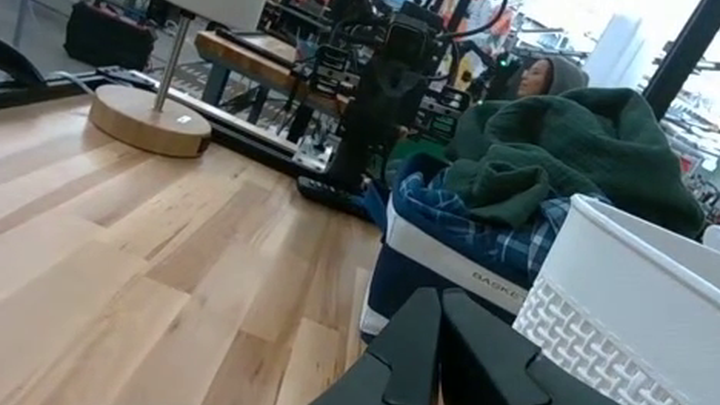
### Please report the distance between the lens and the spot at pixel 313,233. I need it in cm. Digits only.
60.5

### What depth would a depth sensor at the camera report for the spot at pixel 154,379 (cm)? Digits only.
31.6

### Okay, the spot at pixel 590,162 versus the spot at pixel 530,374: which one's closer to the camera?
spot at pixel 530,374

### Identify whichever of the spot at pixel 610,294 and the spot at pixel 165,256 lies farther from the camera.
spot at pixel 165,256

### How far off is the spot at pixel 154,379 from the spot at pixel 610,294 (cm)? Digits only.
27.2

### Guess how far the spot at pixel 254,307 is from the lens. I need it in cm. Digits only.
42.5

### Length of the straight line joining the spot at pixel 530,374 and the spot at pixel 313,233 (cm)? Digits only.
54.7

